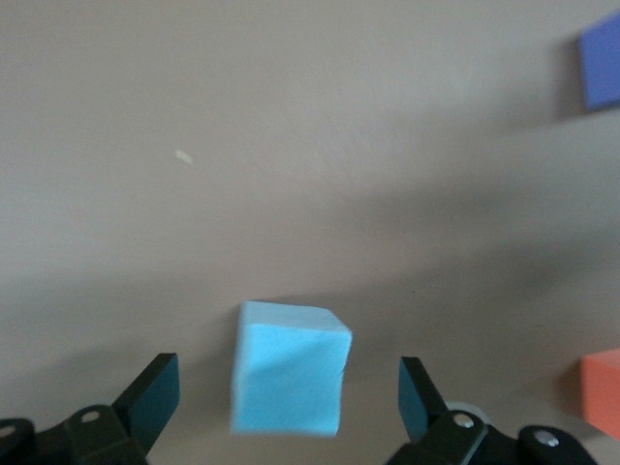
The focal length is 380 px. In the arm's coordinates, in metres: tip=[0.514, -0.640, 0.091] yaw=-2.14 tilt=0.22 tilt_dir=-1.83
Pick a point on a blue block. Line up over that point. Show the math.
Blue block: pixel (294, 348)
Where the gripper would land: (282, 359)
Error right in the image ≈ 0.006 m
Error up in the image ≈ 0.005 m
Image right, in the arm's axes = (cos(yaw), sin(yaw)) = (cos(-2.14), sin(-2.14)) = (-0.539, -0.842)
Image up, in the arm's axes = (-sin(yaw), cos(yaw)) = (0.842, -0.539)
Move = error right · image right + error up · image up = 0.006 · (-0.539, -0.842) + 0.005 · (0.842, -0.539) = (0.001, -0.008) m
Goal = tip + move = (0.514, -0.640) + (0.001, -0.008) = (0.515, -0.648) m
Length of the move = √(0.001² + (-0.008)²) = 0.008 m
Lined up before moving (within 0.02 m)? 0.008 < 0.02, so yes
